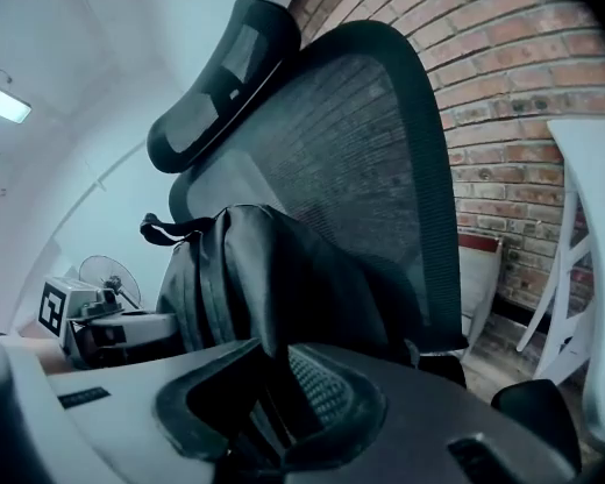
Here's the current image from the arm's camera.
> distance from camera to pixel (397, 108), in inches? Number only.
6.2
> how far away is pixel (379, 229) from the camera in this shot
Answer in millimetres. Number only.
217
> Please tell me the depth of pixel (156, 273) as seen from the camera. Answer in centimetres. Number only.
156.1
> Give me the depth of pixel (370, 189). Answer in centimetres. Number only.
20.5
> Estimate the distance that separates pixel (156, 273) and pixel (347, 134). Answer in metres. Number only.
2.231
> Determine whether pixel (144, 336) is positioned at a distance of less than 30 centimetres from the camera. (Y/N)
Y
